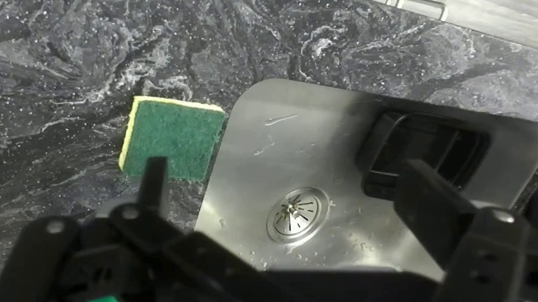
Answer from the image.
From which side of the photo should a sideways-moving cover start so that the green-and-yellow sponge stays visible longer than the round drain, left or right?
Answer:
right
Would tapping the green-and-yellow sponge from the left move it closer to the middle of the image?
Answer:
yes
If you crop this photo a little at a time from the bottom edge, which of the green-and-yellow sponge or the round drain gets cut off first?
Answer:
the round drain
Is it false that the round drain is closer to the camera than the green-and-yellow sponge?
Answer:
yes
